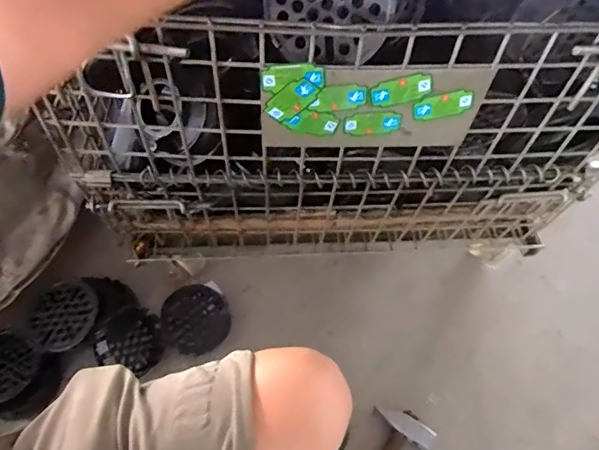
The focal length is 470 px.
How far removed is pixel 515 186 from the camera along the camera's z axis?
0.73 m

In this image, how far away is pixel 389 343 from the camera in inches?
37.38

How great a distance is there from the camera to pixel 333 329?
37.97 inches

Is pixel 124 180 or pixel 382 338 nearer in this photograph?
pixel 124 180

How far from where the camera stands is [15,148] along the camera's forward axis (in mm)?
796

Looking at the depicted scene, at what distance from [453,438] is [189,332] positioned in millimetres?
525

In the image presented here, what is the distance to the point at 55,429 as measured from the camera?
454 mm

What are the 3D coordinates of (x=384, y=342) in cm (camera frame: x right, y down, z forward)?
(17.1, 23.6, 95.3)

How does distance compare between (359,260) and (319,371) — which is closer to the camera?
(319,371)

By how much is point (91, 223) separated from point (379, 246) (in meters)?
0.57

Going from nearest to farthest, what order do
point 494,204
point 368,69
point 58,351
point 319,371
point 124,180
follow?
point 319,371 → point 368,69 → point 124,180 → point 494,204 → point 58,351

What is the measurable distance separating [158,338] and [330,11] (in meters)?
0.67

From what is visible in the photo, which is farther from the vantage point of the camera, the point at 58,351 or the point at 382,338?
the point at 382,338

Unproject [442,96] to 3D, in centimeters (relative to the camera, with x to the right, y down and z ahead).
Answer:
(16.1, -14.5, 53.2)

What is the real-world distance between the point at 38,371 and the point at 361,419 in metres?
0.58

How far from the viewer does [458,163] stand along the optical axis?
2.191 feet

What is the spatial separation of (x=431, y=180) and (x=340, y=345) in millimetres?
421

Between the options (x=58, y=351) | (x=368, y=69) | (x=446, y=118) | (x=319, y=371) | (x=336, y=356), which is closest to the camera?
(x=319, y=371)

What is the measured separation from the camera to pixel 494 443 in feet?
2.82

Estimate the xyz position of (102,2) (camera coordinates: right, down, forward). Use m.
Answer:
(-0.105, -0.118, 0.250)

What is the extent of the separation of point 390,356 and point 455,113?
0.55 meters

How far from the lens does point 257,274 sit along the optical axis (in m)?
1.01

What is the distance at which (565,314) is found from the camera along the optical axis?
1009 mm
